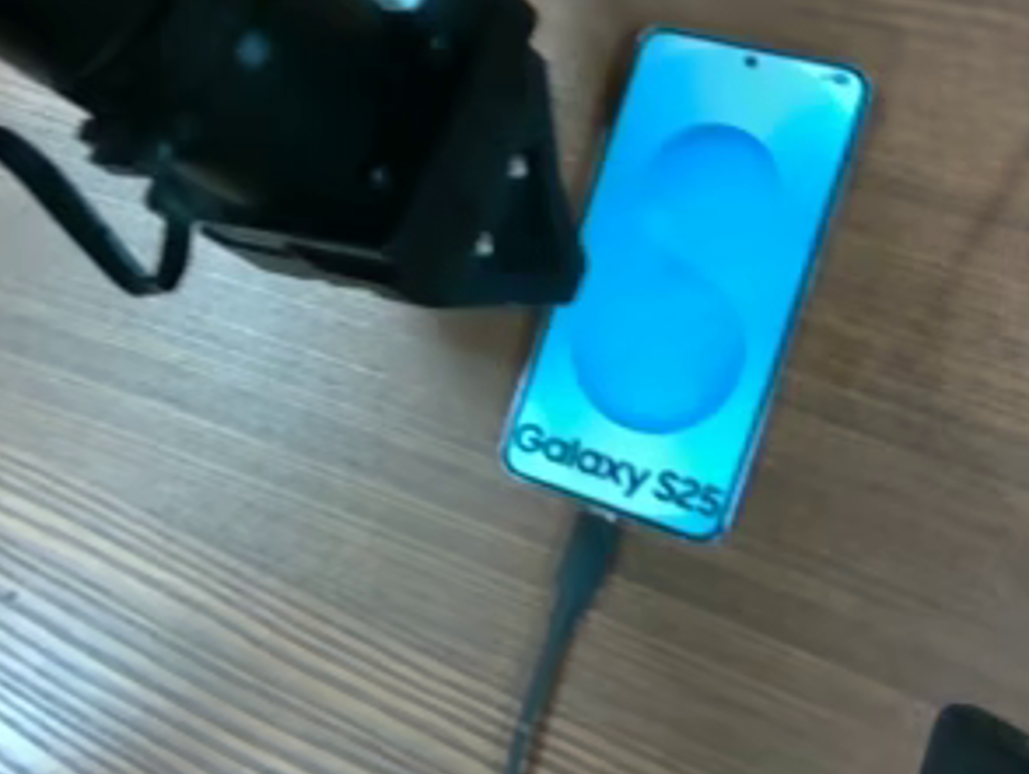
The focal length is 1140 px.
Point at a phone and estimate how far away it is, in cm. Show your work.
Pixel: (649, 379)
Endpoints: (607, 509), (766, 49)
Apparent size = √((766 - 607)² + (509 - 49)²) = 487 px
Actual size ≈ 14.6 cm
Distance = focal length · actual size / apparent size = 1140 · 14.6 / 487 = 34.2 cm
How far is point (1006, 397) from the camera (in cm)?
31.6
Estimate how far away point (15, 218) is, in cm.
43.4
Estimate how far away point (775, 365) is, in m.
0.331
